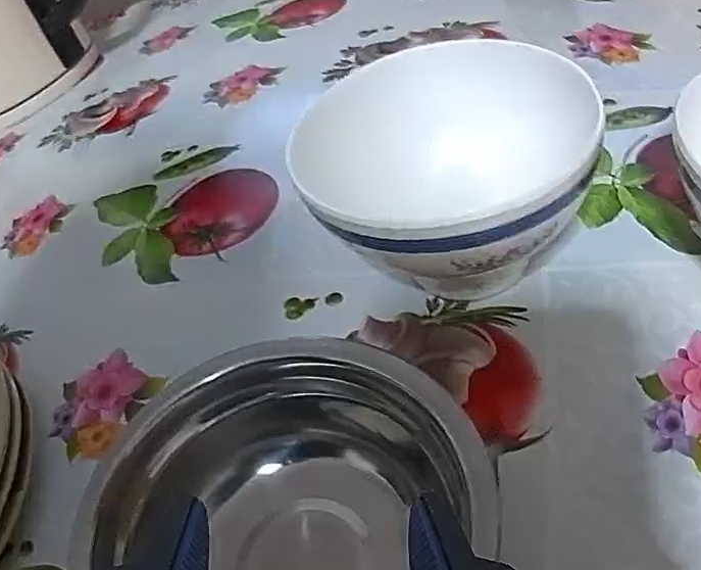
depth of the spot at x=150, y=44
In meters, please. Format: JSON
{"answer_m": 0.547}
Is it the case that the spot at x=40, y=224 is closer to the camera than the spot at x=539, y=400? Format: JSON
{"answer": false}
Depth of the spot at x=355, y=113 from the viewer? In meters, please. Format: JSON
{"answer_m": 0.239}
Give me the direct distance from the spot at x=40, y=224 to the spot at x=339, y=245. In meters, please. Format: JSON
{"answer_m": 0.219}
